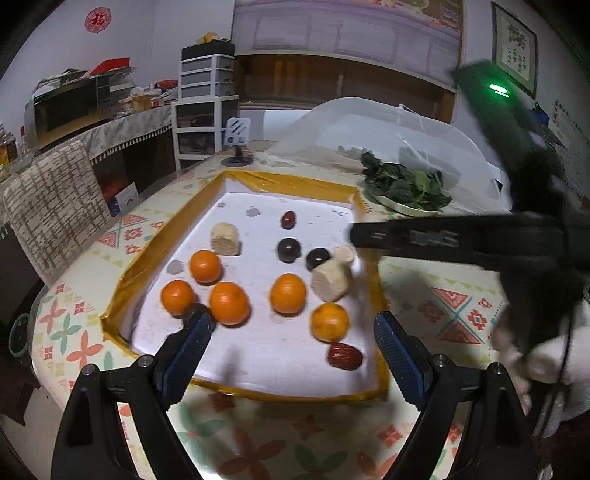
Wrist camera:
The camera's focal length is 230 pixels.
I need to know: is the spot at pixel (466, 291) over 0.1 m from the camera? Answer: yes
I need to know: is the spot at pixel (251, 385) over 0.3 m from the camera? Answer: no
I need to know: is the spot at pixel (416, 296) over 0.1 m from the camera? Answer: yes
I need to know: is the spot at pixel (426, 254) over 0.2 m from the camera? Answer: no
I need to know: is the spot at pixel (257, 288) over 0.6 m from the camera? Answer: no
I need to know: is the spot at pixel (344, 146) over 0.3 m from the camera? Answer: yes
